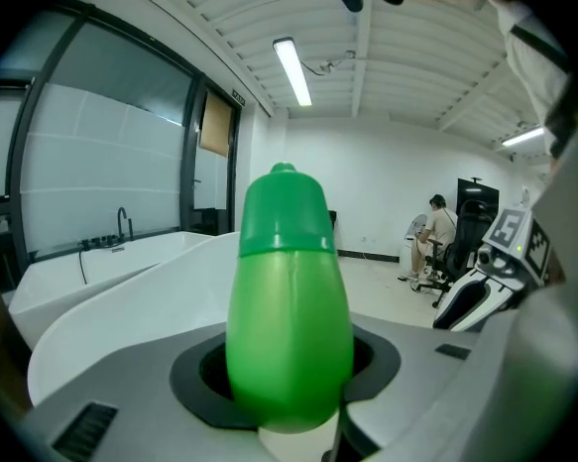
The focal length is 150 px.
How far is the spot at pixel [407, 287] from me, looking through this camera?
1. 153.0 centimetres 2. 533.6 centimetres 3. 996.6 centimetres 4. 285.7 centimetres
1
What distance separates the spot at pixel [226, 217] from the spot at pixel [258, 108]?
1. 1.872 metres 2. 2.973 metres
1
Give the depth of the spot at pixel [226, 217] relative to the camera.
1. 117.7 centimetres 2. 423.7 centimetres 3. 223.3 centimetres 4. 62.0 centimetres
3
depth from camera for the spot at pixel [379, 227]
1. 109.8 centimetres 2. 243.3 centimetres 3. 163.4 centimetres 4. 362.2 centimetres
2
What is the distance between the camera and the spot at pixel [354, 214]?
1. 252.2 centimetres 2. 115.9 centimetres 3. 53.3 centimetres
1
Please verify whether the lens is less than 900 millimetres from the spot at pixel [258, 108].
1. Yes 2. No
2
